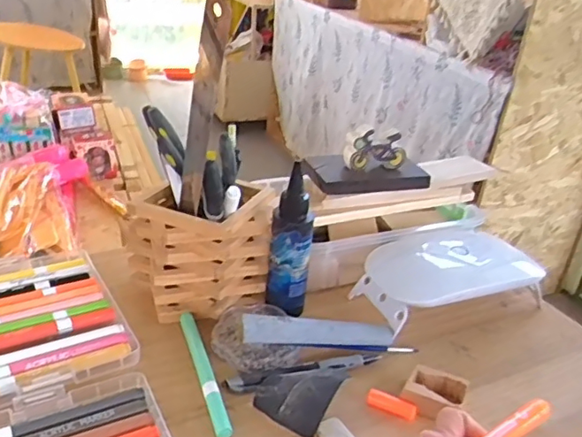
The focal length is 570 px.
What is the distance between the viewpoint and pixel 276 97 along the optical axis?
248.5 centimetres

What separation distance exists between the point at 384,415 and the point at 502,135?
1064 millimetres

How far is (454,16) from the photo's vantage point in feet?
4.500

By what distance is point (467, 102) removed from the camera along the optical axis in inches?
54.56

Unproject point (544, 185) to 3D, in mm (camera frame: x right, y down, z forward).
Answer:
(673, -88, 1505)

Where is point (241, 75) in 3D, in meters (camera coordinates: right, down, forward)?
(-0.208, -0.605, 2.400)

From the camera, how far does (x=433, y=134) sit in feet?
5.086

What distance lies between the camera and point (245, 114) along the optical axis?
2.561m

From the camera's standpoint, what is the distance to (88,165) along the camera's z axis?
65.33 inches

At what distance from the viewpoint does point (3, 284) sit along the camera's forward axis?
523mm

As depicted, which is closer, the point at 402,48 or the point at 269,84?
the point at 402,48

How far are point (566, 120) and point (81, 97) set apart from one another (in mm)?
1374

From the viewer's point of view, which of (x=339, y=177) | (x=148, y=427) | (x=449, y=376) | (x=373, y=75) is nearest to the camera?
(x=148, y=427)

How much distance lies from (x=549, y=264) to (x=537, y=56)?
748 millimetres

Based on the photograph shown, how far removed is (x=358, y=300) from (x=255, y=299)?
10.3cm

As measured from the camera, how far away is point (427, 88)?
1.521 m

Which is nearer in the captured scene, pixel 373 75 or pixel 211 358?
pixel 211 358

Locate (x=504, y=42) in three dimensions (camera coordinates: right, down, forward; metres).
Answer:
(0.489, -0.404, 1.298)

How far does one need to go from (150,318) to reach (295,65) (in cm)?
181.9

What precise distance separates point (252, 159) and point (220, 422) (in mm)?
2393

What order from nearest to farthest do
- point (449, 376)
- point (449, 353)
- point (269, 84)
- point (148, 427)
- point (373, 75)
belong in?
point (148, 427) < point (449, 376) < point (449, 353) < point (373, 75) < point (269, 84)

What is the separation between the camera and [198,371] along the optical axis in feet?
1.501

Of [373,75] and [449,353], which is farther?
[373,75]
